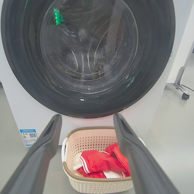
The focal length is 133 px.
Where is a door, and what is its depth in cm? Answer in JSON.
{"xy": [20, 67], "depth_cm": 36.1}
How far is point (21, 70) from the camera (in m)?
0.367
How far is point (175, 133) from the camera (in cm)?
70.4
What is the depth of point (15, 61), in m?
0.351
